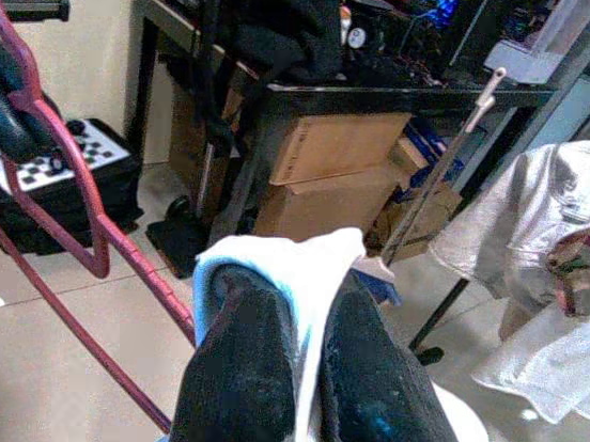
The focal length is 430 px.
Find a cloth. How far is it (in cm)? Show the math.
Location: (497, 243)
Edge pixels: (514, 163), (514, 393)
Size in the image = 393 - 163 = 230 px
True size ≈ 43.4 cm
Depth = focal length × true size / size in the image = 430 × 43.4 / 230 = 81.1 cm
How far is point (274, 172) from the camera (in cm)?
105.7
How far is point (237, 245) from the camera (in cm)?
8.9
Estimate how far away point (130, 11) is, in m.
1.320
